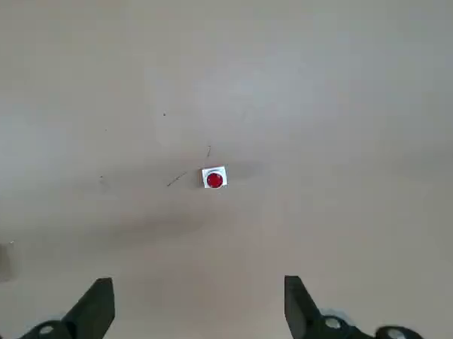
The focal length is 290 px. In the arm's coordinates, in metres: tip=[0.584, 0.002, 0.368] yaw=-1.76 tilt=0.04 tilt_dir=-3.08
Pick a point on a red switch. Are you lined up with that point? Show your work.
Red switch: pixel (214, 179)
Going straight down, the gripper lands at: (210, 185)
Gap right in the picture: about 0.006 m
Gap up in the picture: about 0.008 m
Picture right, in the arm's axes = (cos(yaw), sin(yaw)) = (cos(-1.76), sin(-1.76)) = (-0.188, -0.982)
Picture up, in the arm's axes = (-sin(yaw), cos(yaw)) = (0.982, -0.188)
Move = gap right * picture right + gap up * picture up = 0.006 * (-0.188, -0.982) + 0.008 * (0.982, -0.188) = (0.007, -0.007) m
New position = tip + move = (0.584, 0.002) + (0.007, -0.007) = (0.591, -0.005) m
Distance to move = sqrt(0.007^2 + (-0.007)^2) = 0.010 m
Lined up (within 0.02 m)? 0.010 < 0.02, so yes
